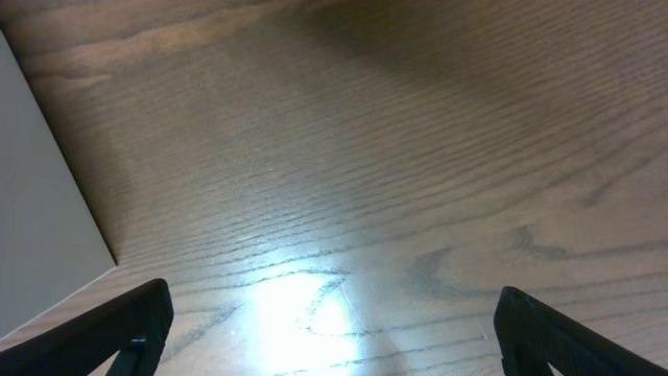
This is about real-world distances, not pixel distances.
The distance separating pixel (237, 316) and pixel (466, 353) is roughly 18 cm.
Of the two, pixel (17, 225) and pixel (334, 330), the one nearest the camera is pixel (17, 225).
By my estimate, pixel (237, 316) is 25 cm from the camera.
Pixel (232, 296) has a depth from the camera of 25 cm.
